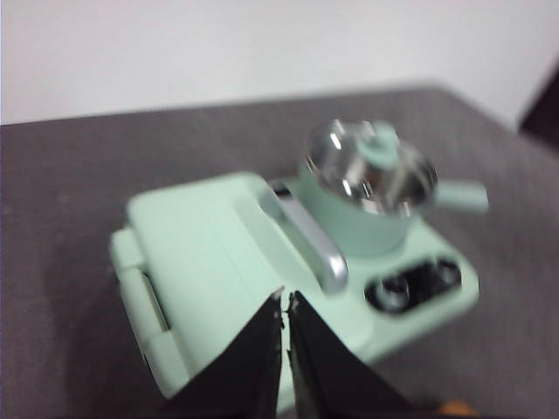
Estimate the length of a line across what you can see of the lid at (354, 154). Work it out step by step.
Actual size ≈ 15.8 cm
Opposite edges: (311, 132), (432, 195)
Apparent size = √((432 - 311)² + (195 - 132)²) = 136 px
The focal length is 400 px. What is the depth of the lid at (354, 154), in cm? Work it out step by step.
Distance from the camera = focal length × actual size / apparent size = 400 × 15.8 / 136 = 46.5 cm
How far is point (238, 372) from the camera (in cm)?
7.8
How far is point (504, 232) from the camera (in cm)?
64.0
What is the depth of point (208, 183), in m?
0.468
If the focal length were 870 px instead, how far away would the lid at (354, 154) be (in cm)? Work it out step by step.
Distance from the camera = focal length × actual size / apparent size = 870 × 15.8 / 136 = 101.1 cm
